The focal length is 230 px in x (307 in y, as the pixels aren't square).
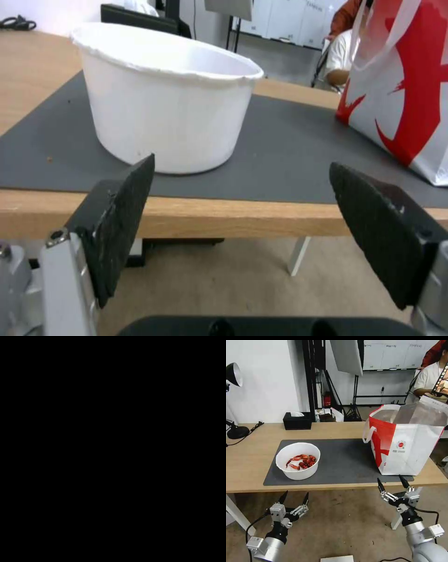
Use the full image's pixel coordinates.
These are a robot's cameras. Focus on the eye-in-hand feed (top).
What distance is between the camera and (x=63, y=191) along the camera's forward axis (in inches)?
8.65

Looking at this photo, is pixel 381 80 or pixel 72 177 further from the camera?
pixel 381 80

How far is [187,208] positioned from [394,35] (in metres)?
0.438

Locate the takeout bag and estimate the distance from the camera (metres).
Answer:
[410,74], 0.398 metres

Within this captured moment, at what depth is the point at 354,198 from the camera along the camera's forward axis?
0.108 meters

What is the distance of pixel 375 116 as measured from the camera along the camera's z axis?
485 millimetres

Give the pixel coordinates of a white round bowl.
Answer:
(163,96)

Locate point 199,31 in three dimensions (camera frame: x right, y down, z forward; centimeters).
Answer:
(-29.8, -129.4, 283.2)

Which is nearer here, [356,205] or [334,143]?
[356,205]

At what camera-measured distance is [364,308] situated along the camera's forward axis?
4.011 ft

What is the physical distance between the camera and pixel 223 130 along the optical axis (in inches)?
10.60

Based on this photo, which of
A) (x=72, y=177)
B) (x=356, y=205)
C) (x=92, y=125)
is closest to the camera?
(x=356, y=205)

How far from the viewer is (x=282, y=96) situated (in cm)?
67.7

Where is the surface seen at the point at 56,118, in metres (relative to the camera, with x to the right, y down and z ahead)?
(-0.230, -0.052, 0.309)

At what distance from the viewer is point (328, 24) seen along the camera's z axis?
300.4 centimetres

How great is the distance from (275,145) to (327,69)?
6.508ft

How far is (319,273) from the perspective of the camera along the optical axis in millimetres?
1319

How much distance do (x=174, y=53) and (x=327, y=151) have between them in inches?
12.15

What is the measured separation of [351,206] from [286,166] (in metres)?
0.246
